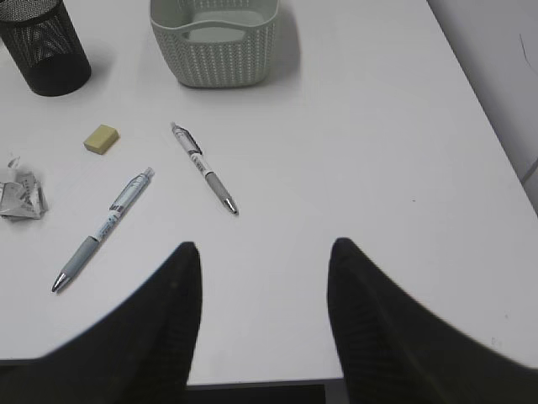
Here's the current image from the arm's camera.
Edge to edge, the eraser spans 34 mm.
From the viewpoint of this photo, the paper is 395 mm away.
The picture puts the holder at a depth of 466 mm.
